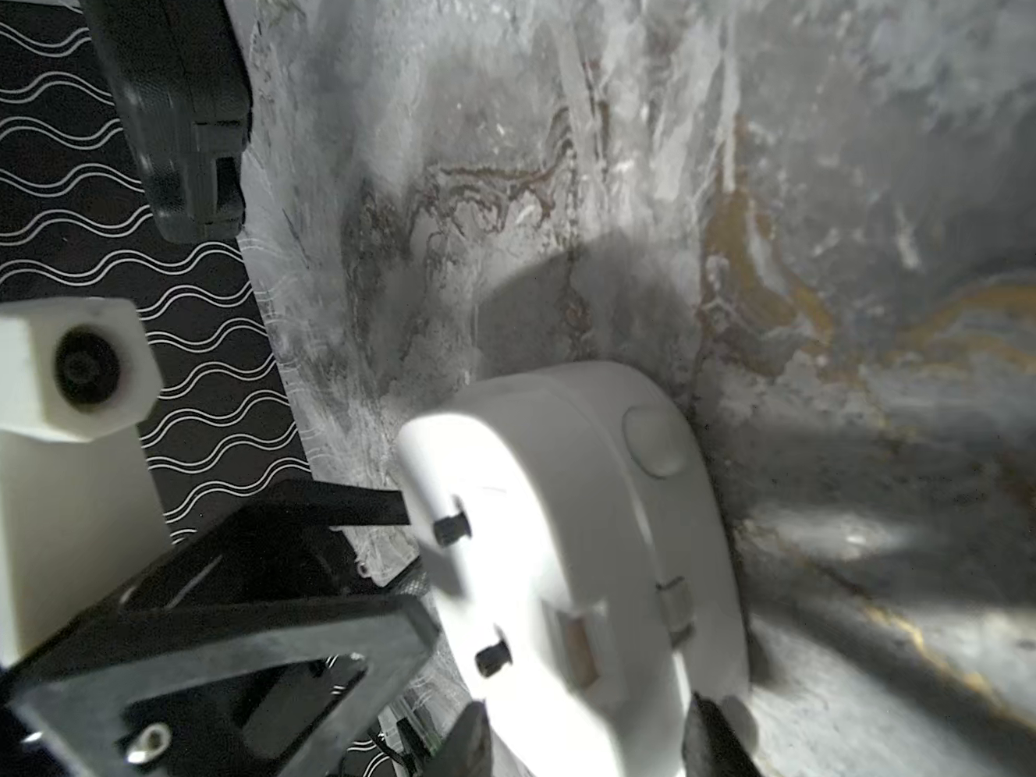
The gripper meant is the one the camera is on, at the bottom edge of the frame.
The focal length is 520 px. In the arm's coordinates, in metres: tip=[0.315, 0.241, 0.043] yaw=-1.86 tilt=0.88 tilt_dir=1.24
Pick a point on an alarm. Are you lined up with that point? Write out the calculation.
Alarm: pixel (573, 585)
Going straight down, the gripper lands at: (598, 733)
Gap right in the image ~ -0.009 m
Gap up in the image ~ 0.026 m
Image right, in the arm's axes = (cos(yaw), sin(yaw)) = (cos(-1.86), sin(-1.86)) = (-0.285, -0.958)
Image up, in the arm's axes = (-sin(yaw), cos(yaw)) = (0.958, -0.285)
Move = gap right * image right + gap up * image up = -0.009 * (-0.285, -0.958) + 0.026 * (0.958, -0.285) = (0.027, 0.001) m
Goal = tip + move = (0.315, 0.241) + (0.027, 0.001) = (0.342, 0.242) m
Distance to move = sqrt(0.027**2 + 0.001**2) = 0.027 m
Lined up (within 0.02 m)? 0.027 >= 0.02, so no
